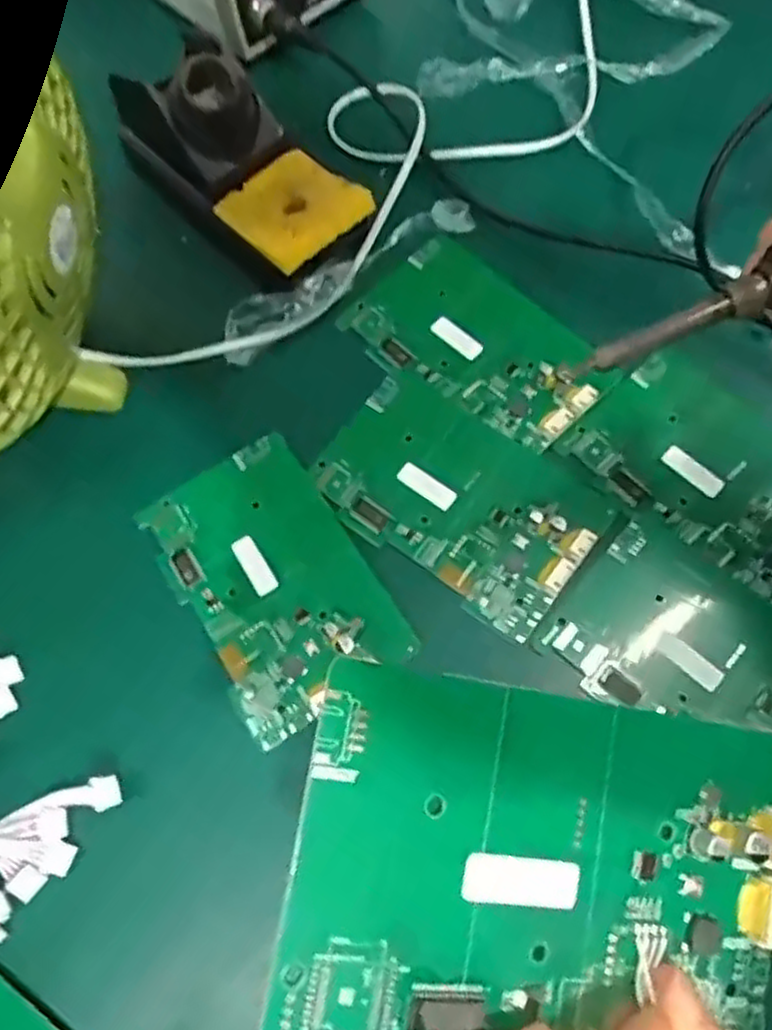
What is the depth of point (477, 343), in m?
0.39
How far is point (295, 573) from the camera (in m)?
0.34
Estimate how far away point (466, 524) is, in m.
0.35
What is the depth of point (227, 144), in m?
0.37
